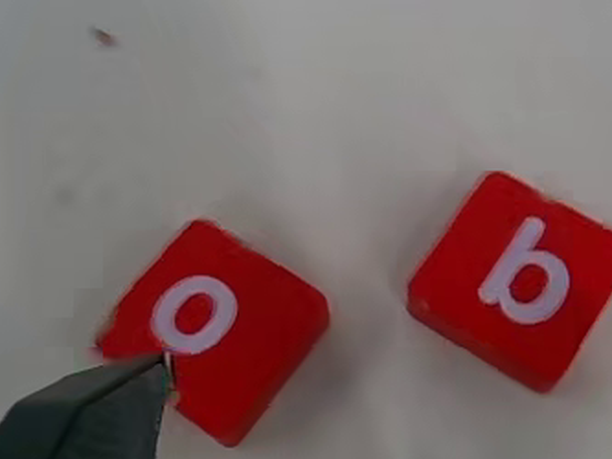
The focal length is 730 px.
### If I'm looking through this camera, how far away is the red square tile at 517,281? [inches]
5.3

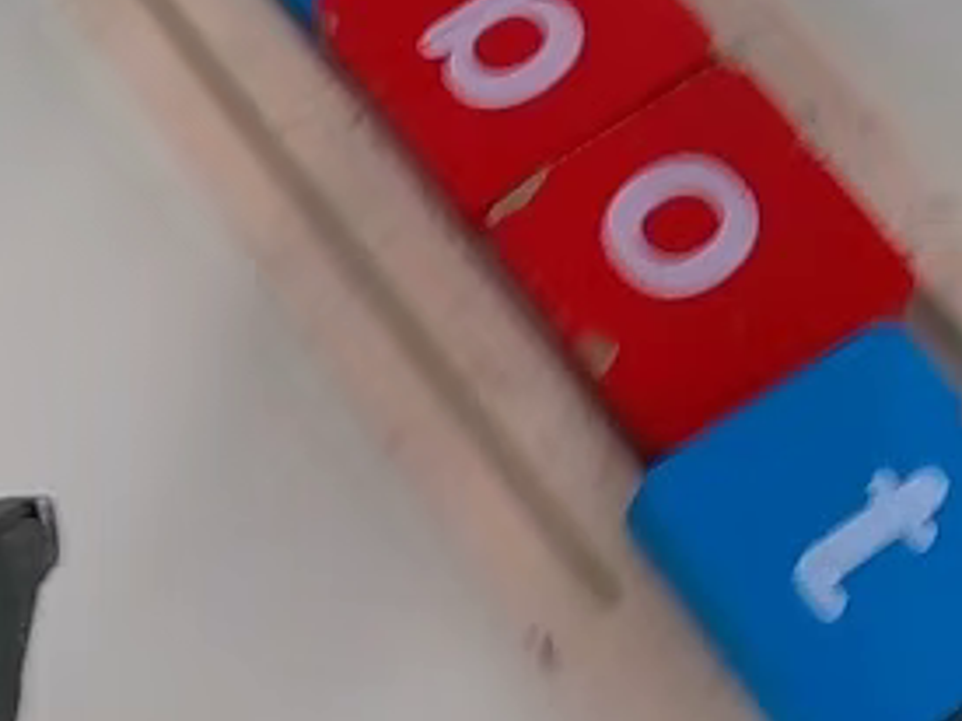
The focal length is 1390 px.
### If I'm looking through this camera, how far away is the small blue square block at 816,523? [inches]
5.2

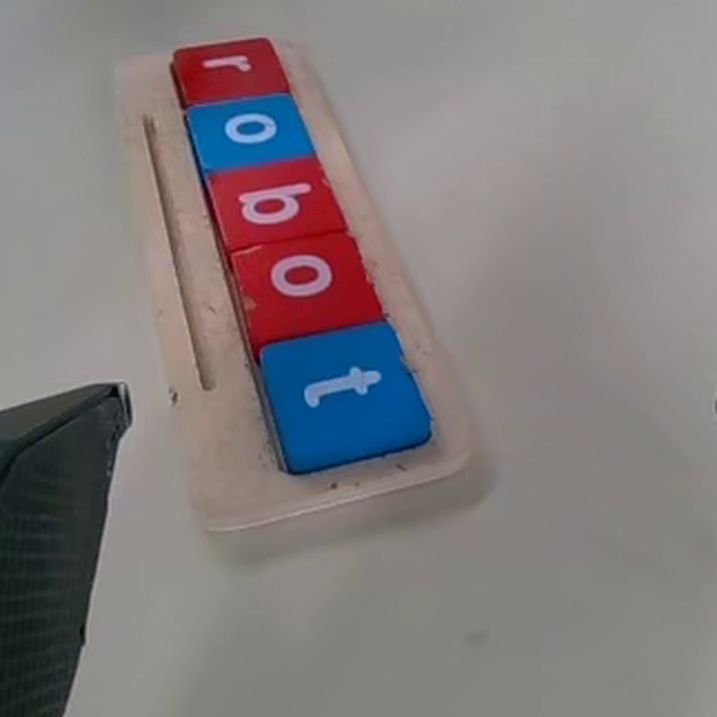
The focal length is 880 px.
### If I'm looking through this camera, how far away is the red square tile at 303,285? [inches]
8.3

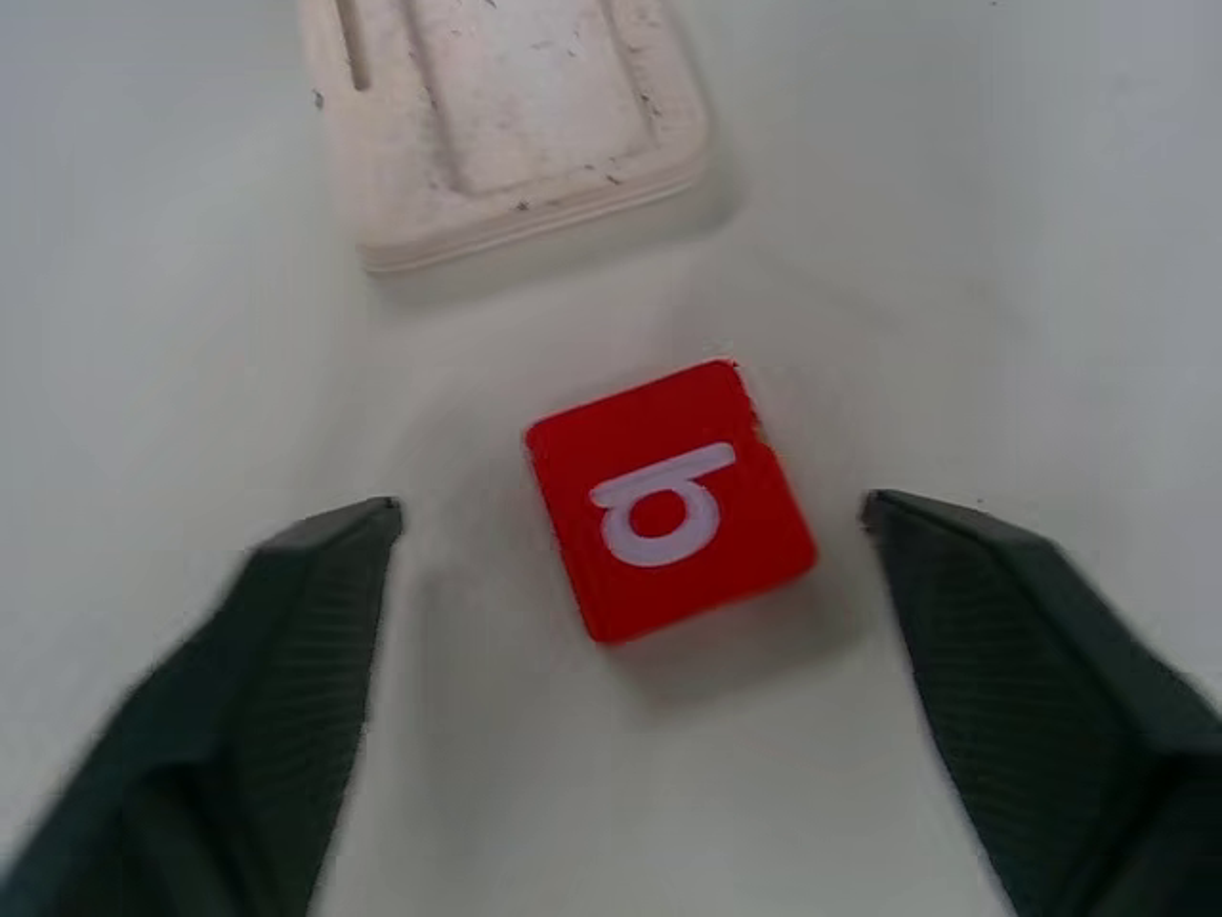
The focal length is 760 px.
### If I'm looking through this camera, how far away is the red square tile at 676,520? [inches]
4.0

